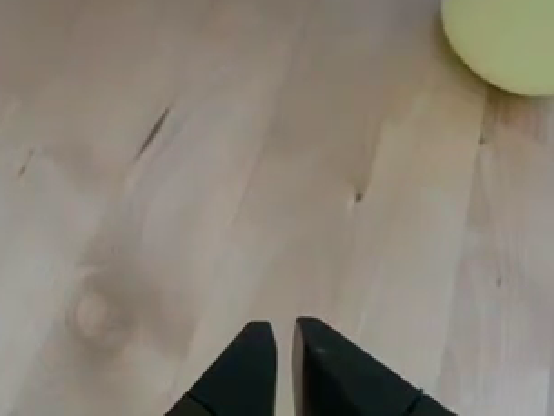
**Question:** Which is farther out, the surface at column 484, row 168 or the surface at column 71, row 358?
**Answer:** The surface at column 484, row 168

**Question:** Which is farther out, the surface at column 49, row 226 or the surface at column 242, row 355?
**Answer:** The surface at column 49, row 226

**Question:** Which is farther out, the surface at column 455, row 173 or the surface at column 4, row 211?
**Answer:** The surface at column 455, row 173

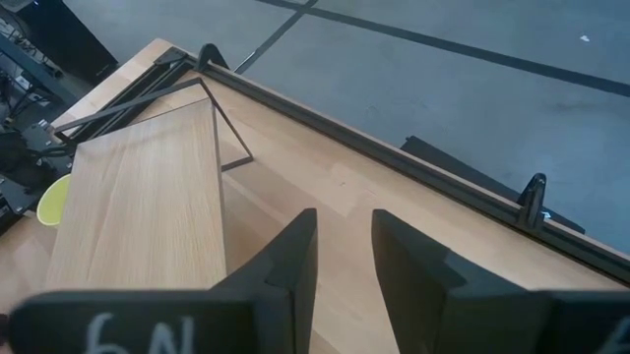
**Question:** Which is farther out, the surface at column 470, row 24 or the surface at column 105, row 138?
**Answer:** The surface at column 470, row 24

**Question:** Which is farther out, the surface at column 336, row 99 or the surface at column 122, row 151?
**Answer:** The surface at column 336, row 99

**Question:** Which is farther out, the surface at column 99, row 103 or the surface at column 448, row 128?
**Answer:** The surface at column 448, row 128

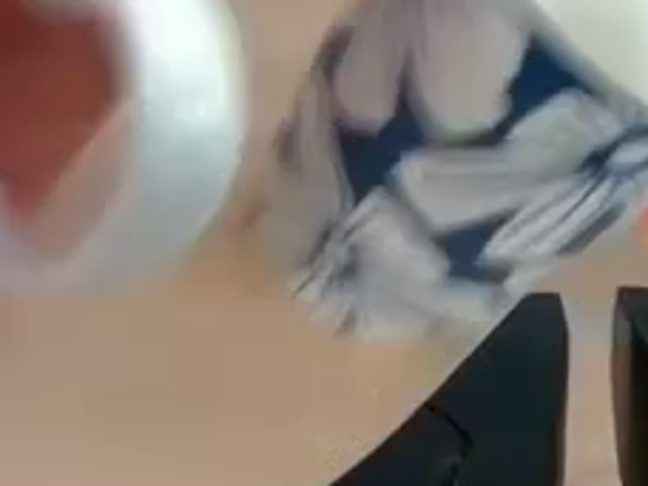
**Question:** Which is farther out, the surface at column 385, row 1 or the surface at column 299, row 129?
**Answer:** The surface at column 299, row 129

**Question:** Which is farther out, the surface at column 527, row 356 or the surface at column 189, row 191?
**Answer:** The surface at column 189, row 191

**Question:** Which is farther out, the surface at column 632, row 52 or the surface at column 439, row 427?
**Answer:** The surface at column 632, row 52

